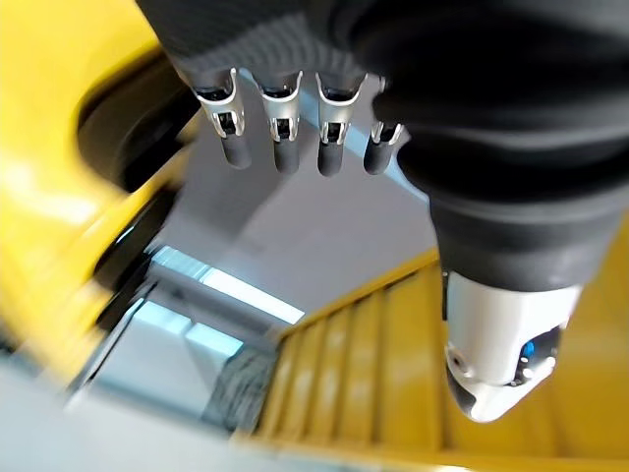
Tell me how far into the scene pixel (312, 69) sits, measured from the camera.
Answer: 3.5 inches.
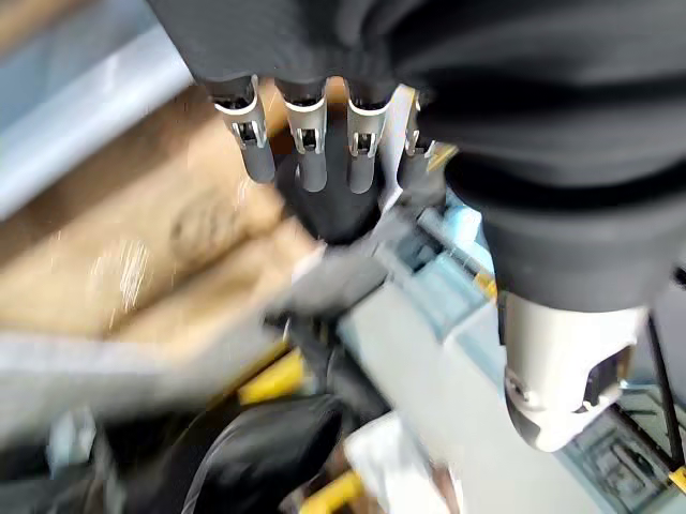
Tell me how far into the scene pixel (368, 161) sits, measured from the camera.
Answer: 6.2 inches.
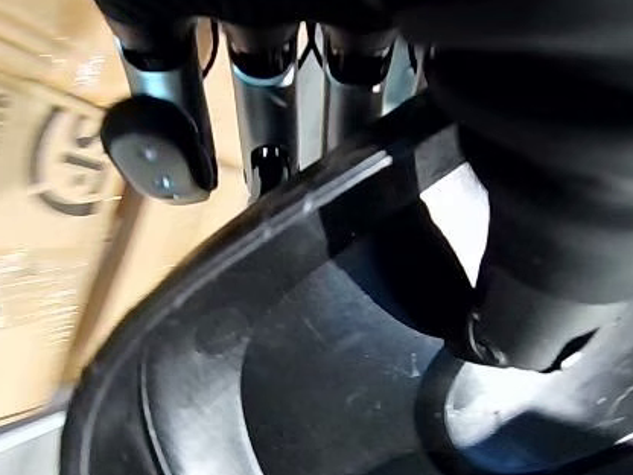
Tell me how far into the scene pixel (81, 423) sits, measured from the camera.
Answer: 4.1 inches.
